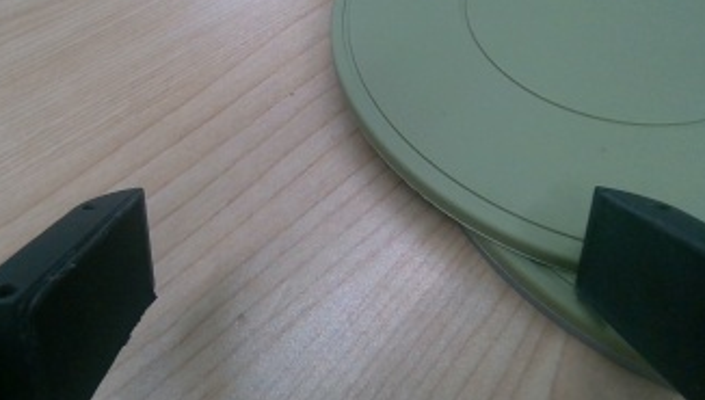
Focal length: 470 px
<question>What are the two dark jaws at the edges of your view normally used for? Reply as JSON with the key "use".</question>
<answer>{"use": "gripping and holding objects"}</answer>
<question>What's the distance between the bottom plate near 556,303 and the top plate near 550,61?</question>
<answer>~58 mm</answer>
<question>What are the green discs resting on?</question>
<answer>They are resting on a surface with a light wood grain.</answer>
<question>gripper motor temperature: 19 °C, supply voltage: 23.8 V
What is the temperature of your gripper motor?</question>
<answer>19 °C</answer>
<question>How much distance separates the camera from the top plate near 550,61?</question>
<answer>~118 mm</answer>
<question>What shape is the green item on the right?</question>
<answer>It is round, like a flat disc.</answer>
